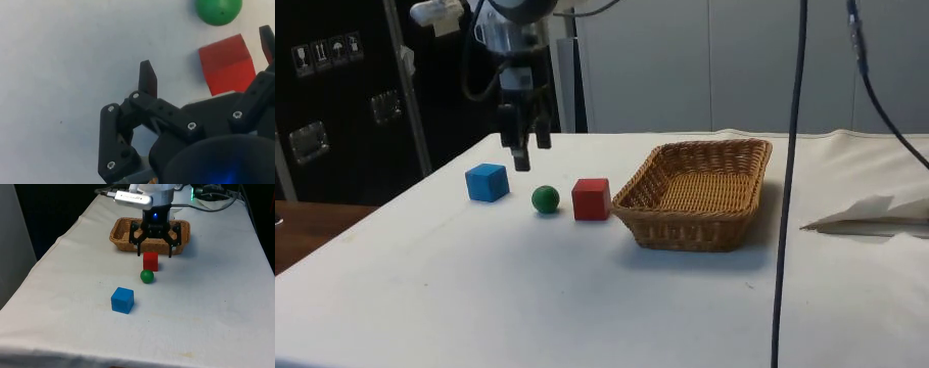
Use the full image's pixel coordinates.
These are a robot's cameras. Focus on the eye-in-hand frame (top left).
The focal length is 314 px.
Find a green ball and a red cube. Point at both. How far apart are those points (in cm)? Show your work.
Green ball: at (218, 1), depth ~ 28.0 cm
Red cube: at (228, 68), depth ~ 31.5 cm
Difference in the image plane ~ 5.8 cm
Depth difference = 31.5 - 28.0 = 3.5 cm
Straight-line distance = sqrt(difference in the image plane**2 + depth difference**2) = sqrt(5.8**2 + 3.5**2) = 6.8 cm
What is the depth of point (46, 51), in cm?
35.3
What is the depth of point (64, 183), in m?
0.505
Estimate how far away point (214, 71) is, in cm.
31.8
